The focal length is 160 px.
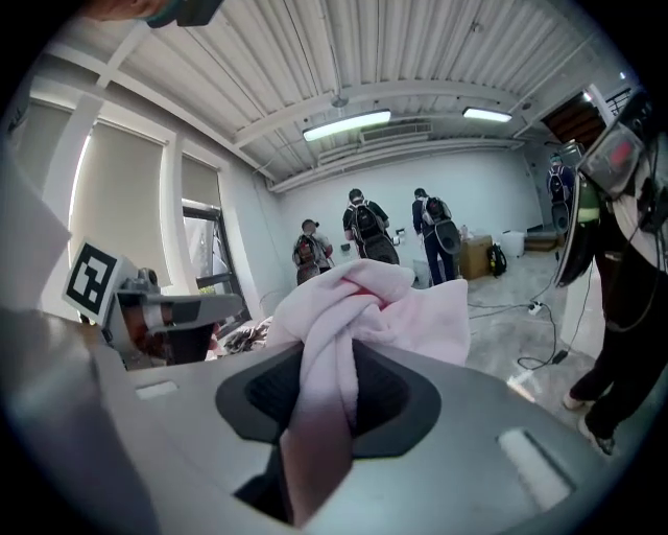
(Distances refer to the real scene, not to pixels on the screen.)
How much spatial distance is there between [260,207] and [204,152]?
3.907 ft

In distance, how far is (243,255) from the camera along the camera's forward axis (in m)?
1.80

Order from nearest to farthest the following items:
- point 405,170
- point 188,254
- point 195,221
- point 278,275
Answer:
point 188,254 → point 195,221 → point 278,275 → point 405,170

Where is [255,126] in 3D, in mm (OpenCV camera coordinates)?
(-966, -1732, 1464)

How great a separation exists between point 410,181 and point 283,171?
102.65 inches

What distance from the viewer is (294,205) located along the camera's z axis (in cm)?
315.4

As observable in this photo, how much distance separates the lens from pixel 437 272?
2019mm

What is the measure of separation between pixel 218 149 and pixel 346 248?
2.64 metres

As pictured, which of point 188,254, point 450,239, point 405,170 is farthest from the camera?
point 405,170

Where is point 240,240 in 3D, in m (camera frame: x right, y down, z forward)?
(-1.147, -0.308, 1.787)

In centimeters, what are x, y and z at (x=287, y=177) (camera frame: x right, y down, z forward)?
(-98.3, -193.5, 310.8)

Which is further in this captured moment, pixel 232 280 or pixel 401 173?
pixel 401 173

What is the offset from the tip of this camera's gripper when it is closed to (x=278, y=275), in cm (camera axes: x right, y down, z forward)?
(-87.6, 10.7, 236.6)

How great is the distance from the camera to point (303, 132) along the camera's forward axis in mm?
1622

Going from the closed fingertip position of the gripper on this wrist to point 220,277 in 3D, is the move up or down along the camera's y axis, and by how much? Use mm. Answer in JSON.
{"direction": "down", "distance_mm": 90}

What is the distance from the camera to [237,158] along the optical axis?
6.206ft

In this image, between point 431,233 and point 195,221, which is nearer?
point 195,221

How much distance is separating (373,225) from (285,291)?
5.764 feet

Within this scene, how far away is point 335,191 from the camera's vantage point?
303.5 centimetres

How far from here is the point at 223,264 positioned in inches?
71.11

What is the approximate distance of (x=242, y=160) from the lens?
2028 millimetres

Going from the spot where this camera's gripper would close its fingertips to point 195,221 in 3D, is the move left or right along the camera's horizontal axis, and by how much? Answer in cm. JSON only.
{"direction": "left", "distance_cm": 163.0}

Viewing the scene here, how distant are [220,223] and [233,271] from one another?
25.77 inches

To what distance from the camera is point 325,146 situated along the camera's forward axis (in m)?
2.43

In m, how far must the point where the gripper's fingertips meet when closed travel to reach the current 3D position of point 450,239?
2.24

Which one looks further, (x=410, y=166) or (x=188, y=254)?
(x=410, y=166)

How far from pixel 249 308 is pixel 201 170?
1.87 metres
